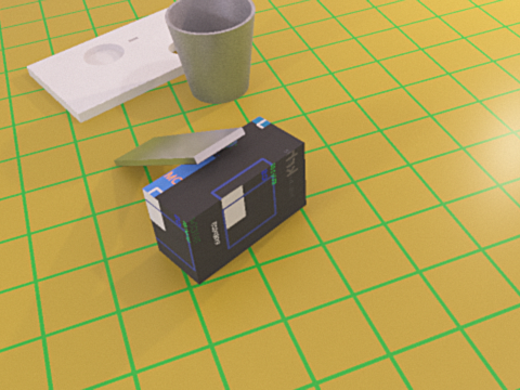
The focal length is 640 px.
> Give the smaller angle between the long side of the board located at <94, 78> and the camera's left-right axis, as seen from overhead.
39 deg
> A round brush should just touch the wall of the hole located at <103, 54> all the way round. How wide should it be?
45 millimetres
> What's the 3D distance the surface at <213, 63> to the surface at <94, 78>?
146 millimetres
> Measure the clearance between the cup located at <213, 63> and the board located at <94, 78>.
15 millimetres
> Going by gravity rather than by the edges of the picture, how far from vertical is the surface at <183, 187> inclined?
90 deg
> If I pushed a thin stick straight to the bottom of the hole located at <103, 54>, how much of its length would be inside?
8 millimetres
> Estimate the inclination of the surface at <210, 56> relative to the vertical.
9 deg
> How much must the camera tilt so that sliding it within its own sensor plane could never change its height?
47 deg
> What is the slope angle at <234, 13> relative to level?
81 deg
